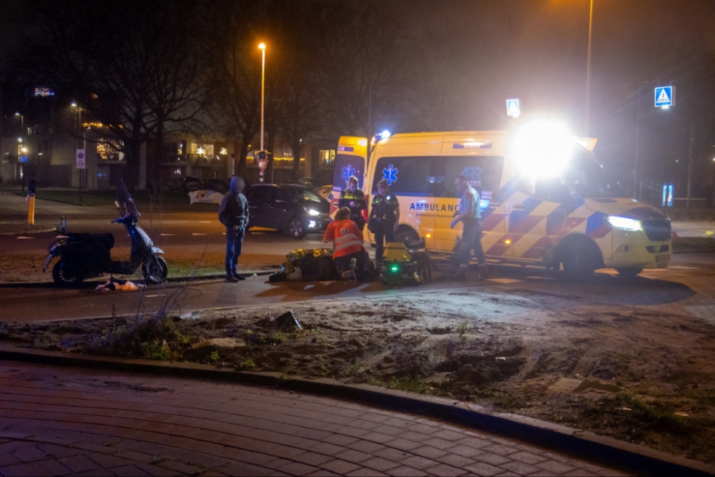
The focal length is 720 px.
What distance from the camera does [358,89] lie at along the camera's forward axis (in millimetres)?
42156

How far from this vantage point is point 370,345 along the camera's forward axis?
747 cm

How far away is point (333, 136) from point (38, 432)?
153ft

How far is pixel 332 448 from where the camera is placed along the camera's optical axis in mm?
4863

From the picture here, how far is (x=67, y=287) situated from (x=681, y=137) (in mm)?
42225

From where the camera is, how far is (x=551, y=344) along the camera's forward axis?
749cm

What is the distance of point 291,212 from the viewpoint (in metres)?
22.7

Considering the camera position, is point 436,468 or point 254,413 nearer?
point 436,468

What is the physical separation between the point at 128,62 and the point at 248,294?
35014mm

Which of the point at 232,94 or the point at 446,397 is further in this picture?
the point at 232,94

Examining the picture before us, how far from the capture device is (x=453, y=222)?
13.5 meters

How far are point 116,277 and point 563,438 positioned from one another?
1000 cm

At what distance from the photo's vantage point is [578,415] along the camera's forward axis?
539cm

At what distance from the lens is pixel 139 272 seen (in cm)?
1334

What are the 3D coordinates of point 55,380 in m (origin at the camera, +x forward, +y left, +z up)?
(6.68, 2.79, -1.31)

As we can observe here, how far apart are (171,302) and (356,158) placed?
11328mm

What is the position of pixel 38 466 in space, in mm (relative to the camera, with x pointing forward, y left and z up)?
(4422, 1946, -1393)

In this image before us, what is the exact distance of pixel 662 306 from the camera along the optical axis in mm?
10547

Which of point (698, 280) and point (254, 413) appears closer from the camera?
point (254, 413)

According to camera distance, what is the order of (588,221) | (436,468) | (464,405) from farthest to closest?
(588,221) → (464,405) → (436,468)

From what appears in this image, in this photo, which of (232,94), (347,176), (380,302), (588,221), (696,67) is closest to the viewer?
(380,302)

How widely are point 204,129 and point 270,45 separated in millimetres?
9152

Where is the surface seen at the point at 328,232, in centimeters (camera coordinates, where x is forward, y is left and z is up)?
(1306, 52, 10)
